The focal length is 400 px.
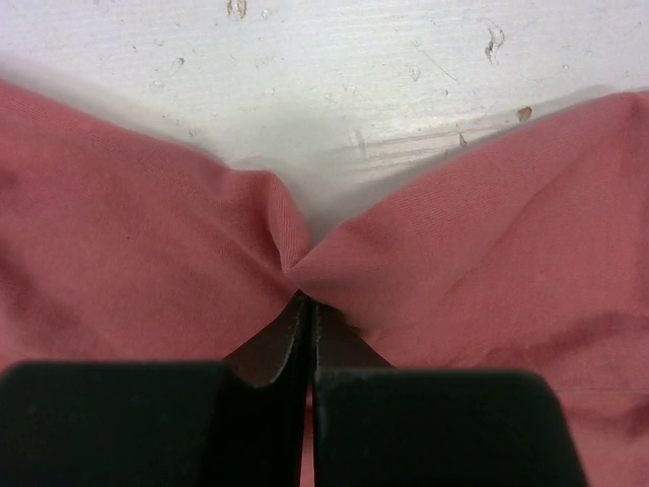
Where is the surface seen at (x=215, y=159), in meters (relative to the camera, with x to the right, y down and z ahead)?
(-0.041, -0.030, 0.138)

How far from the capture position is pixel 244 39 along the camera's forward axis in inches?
5.19

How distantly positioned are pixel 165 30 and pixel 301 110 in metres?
0.052

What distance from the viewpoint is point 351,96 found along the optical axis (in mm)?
136

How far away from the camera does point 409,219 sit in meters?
0.131

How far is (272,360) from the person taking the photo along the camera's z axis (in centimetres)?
8.3

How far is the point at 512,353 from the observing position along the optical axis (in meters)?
0.152

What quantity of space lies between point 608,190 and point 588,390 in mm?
78

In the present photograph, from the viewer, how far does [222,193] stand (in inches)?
5.24

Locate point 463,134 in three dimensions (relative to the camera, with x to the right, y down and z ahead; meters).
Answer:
(0.047, -0.040, 0.140)

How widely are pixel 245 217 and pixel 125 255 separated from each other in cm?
4.5

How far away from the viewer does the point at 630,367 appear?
0.502 ft

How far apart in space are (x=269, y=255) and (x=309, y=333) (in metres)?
0.040

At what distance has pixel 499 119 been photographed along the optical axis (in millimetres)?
139

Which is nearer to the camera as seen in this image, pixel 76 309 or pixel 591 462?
pixel 76 309

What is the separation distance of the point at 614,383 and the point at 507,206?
0.086 m

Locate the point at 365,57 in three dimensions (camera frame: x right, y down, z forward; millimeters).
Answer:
(12, -65, 134)

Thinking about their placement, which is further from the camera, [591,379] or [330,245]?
[591,379]

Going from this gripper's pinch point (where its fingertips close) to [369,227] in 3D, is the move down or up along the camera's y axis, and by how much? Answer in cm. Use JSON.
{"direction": "up", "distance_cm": 3.1}

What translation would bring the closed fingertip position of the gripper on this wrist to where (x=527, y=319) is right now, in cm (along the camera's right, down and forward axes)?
(8.3, 0.3, 0.1)

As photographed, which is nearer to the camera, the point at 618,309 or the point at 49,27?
the point at 49,27

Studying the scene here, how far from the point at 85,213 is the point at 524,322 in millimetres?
164

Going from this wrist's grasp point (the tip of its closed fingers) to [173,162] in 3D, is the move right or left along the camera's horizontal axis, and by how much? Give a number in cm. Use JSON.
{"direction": "left", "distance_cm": 4.4}

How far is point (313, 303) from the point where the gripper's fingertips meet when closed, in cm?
1.9

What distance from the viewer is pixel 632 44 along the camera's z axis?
0.448 ft
